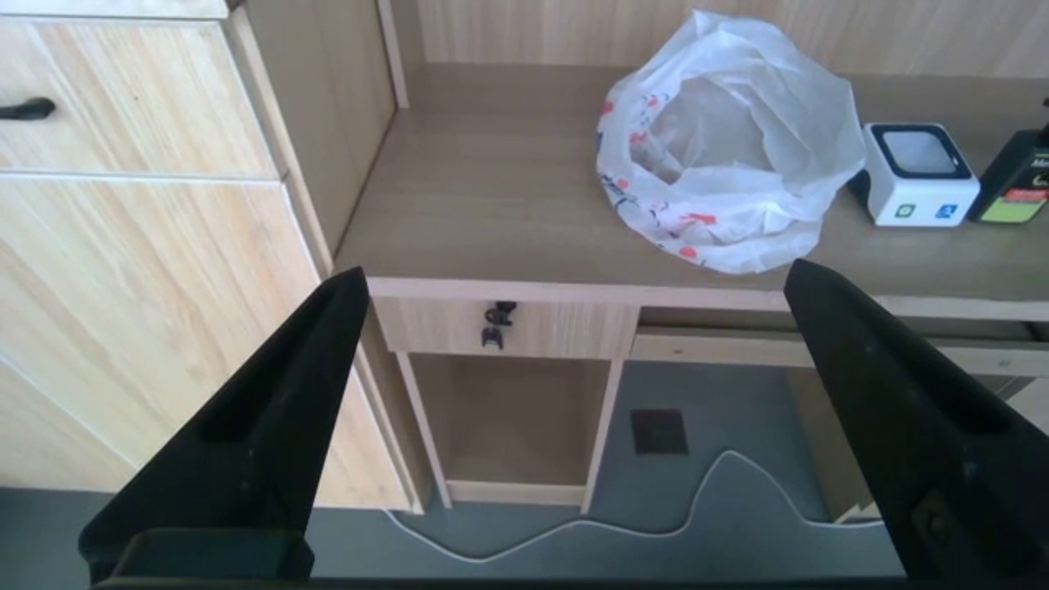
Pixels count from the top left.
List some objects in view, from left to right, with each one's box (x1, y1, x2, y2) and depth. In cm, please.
1. light wood cabinet: [0, 18, 282, 179], 40.1 cm
2. white plastic bag: [597, 11, 865, 274], 66.7 cm
3. white smartwatch box: [862, 123, 980, 226], 57.1 cm

